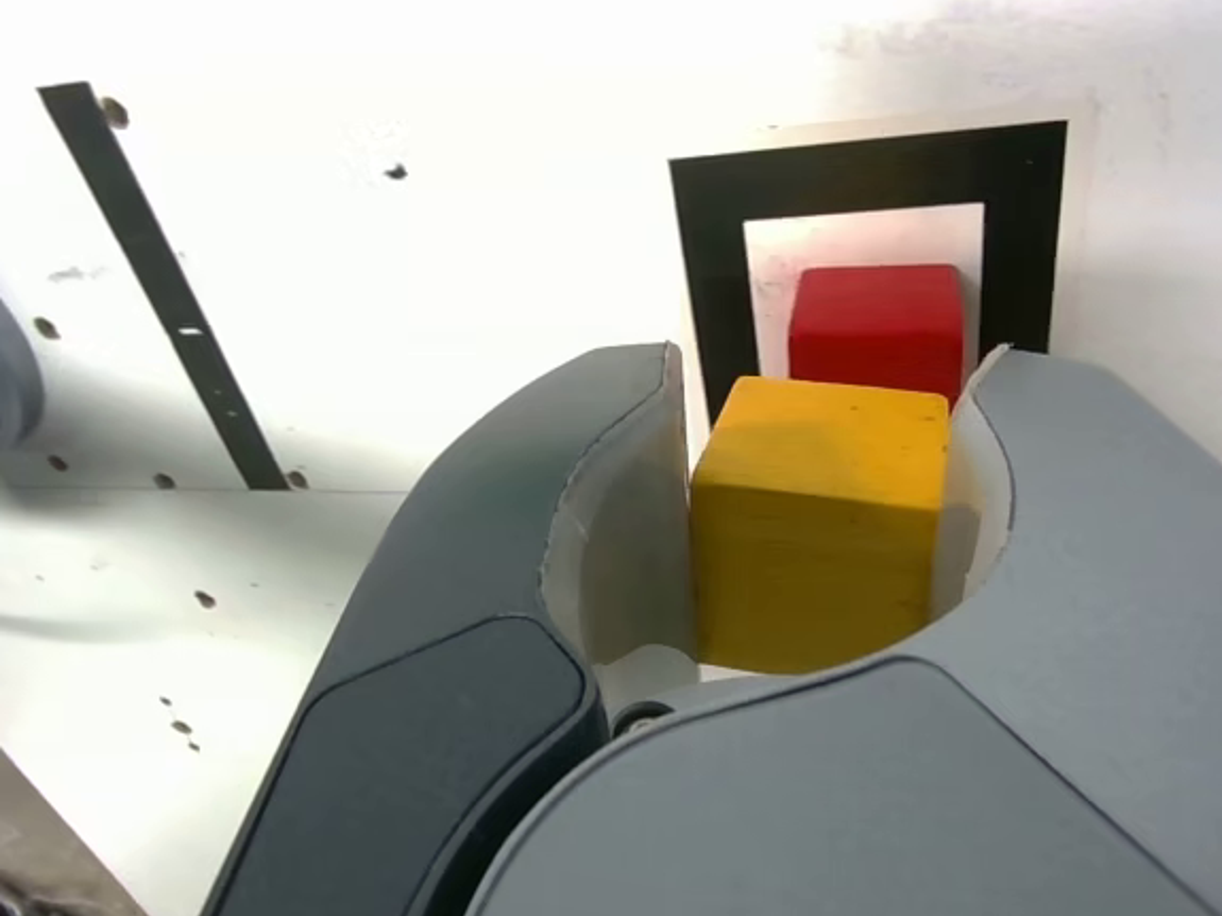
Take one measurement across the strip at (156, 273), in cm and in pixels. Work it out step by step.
Real span: about 14.7 cm
Edge pixels: (62, 85), (263, 486)
Apparent span = sqrt((263 - 62)^2 + (486 - 85)^2) = 449 px
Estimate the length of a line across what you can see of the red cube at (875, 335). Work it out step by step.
Real span: about 3.9 cm
Edge pixels: (789, 335), (961, 335)
Apparent span = 961 - 789 = 172 px
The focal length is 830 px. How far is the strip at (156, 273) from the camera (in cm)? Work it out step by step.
Depth = focal length * real span / apparent span = 830 * 14.7 / 449 = 27.2 cm
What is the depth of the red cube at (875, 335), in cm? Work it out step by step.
Depth = focal length * real span / apparent span = 830 * 3.9 / 172 = 18.8 cm
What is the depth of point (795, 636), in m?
0.127
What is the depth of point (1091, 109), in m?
0.191
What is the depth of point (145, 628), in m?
0.393
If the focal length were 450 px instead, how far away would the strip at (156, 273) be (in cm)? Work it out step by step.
Depth = focal length * real span / apparent span = 450 * 14.7 / 449 = 14.7 cm
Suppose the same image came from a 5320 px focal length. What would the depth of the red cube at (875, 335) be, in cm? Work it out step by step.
Depth = focal length * real span / apparent span = 5320 * 3.9 / 172 = 120.6 cm
